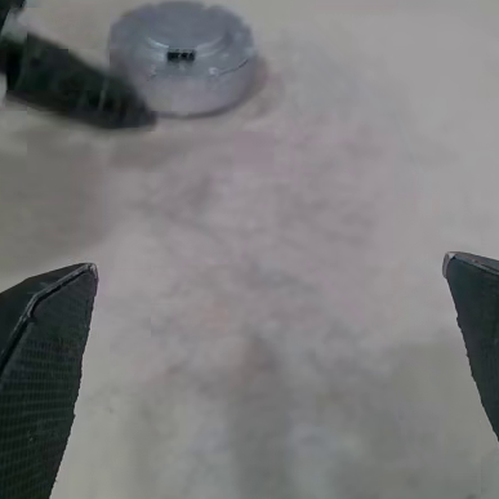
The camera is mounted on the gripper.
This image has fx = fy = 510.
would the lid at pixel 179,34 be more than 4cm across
yes
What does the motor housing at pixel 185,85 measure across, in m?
The motor housing at pixel 185,85: about 0.094m.
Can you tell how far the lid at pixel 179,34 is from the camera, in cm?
It's 31.3cm away.
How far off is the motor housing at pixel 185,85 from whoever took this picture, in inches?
The camera is 11.9in from the motor housing at pixel 185,85.
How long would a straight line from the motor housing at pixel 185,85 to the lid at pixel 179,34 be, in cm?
About 3.7cm, straight-line.
